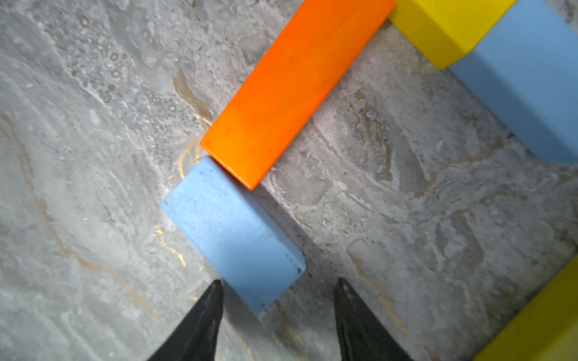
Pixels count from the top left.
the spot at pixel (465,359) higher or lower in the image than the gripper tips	lower
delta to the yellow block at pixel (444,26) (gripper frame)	0.061 m right, 0.101 m up, 0.030 m forward
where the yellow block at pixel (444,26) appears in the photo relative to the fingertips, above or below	above
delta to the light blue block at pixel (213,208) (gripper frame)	0.028 m left, 0.041 m up, 0.005 m forward
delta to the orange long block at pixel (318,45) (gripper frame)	0.013 m right, 0.095 m up, 0.029 m forward
